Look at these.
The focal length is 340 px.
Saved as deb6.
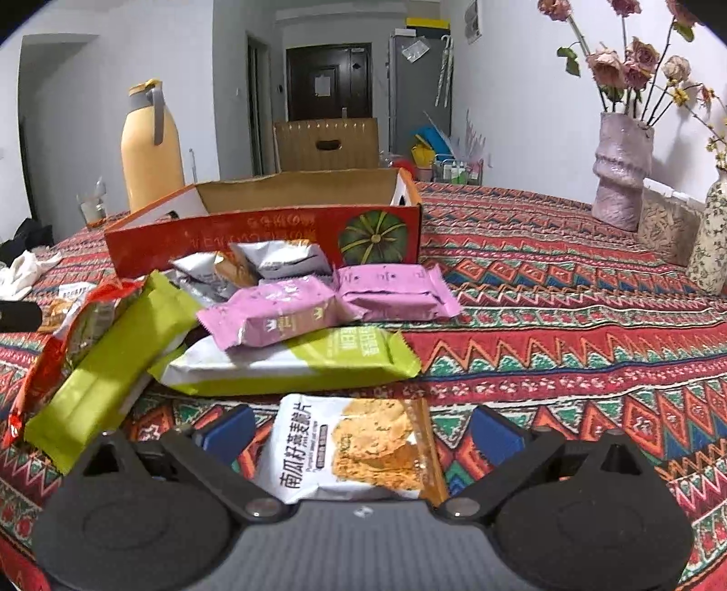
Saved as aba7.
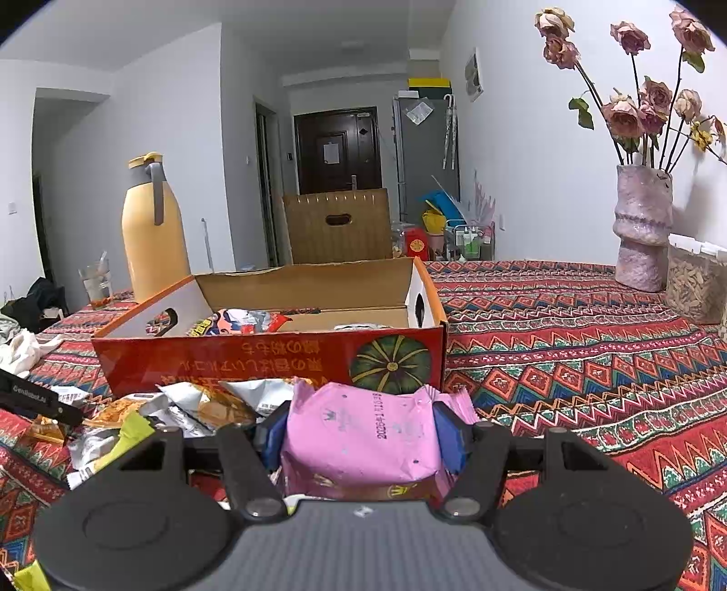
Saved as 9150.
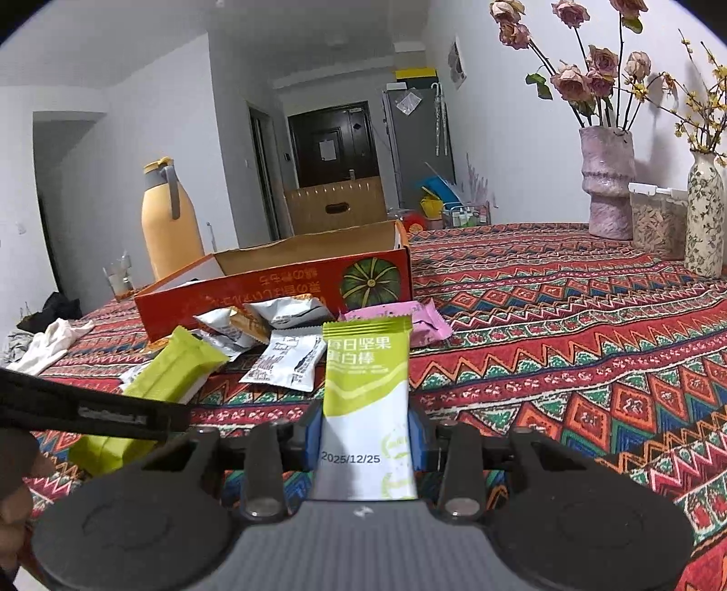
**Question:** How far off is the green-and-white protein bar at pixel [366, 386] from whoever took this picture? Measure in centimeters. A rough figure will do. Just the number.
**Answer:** 15

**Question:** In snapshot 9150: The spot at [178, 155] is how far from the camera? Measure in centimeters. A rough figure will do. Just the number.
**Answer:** 245

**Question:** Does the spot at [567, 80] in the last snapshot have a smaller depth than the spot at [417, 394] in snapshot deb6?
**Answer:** No

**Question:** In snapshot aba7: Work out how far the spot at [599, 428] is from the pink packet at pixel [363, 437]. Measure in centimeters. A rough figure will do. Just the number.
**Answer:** 20

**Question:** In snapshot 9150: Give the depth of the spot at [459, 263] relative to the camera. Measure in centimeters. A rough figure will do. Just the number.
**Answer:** 49

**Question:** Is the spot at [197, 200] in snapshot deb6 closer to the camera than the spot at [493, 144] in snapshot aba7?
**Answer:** Yes

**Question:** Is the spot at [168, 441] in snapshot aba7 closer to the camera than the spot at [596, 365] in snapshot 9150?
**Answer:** Yes

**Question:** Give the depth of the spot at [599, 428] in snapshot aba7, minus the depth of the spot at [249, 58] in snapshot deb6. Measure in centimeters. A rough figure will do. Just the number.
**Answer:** -242

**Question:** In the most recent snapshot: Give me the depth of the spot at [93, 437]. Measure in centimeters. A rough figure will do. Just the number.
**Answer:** 15

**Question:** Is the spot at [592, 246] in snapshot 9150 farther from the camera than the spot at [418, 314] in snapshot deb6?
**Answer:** Yes

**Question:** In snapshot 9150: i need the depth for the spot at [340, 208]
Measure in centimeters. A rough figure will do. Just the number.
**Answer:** 129

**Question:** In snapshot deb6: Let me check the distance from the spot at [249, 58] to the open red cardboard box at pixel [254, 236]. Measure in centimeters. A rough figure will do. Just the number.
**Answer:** 384

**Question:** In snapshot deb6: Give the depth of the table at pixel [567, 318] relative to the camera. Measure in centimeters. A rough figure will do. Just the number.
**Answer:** 25

